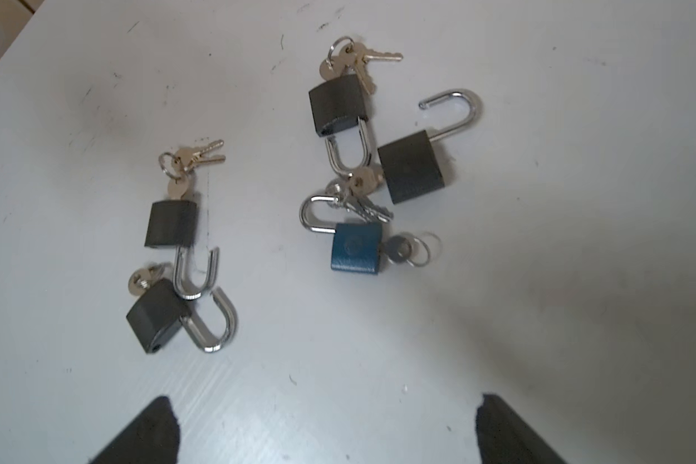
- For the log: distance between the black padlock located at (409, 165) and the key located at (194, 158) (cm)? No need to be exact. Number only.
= 15
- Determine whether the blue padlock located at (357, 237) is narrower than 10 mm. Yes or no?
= No.
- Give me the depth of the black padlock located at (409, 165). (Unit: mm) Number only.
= 200
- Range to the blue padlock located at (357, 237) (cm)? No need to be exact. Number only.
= 20
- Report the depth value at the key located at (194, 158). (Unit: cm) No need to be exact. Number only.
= 26
